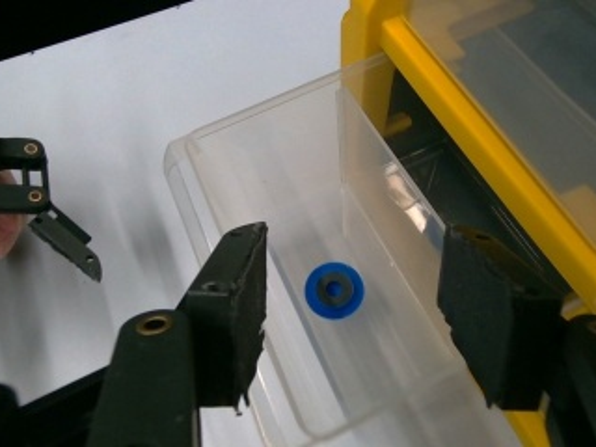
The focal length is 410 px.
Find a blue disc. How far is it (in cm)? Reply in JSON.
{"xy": [336, 285], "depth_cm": 20.1}
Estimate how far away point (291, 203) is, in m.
0.246
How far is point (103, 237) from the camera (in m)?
0.257
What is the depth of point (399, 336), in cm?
21.9
